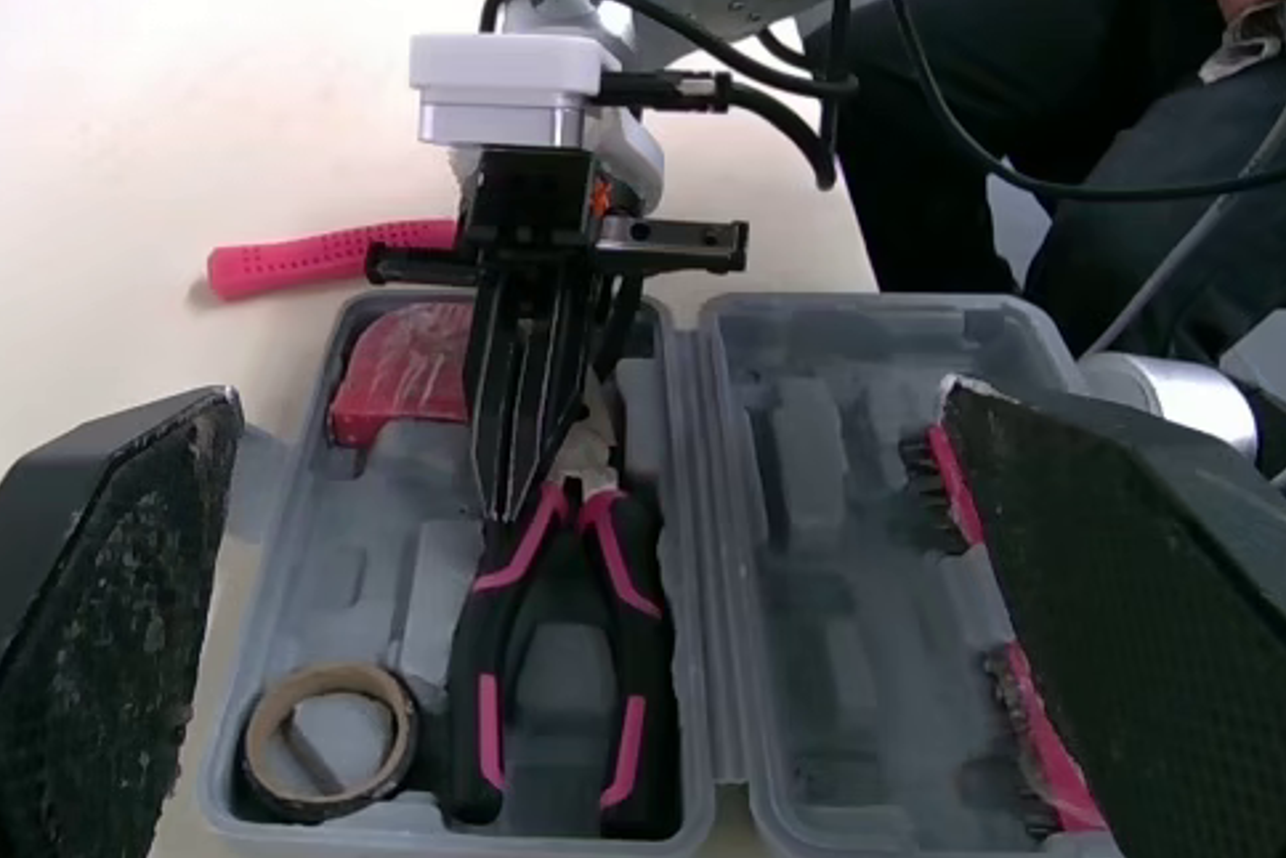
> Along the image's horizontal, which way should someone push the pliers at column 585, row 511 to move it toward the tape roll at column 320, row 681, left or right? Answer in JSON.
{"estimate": "left"}
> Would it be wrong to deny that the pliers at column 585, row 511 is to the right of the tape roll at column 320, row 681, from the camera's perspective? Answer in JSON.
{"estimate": "yes"}
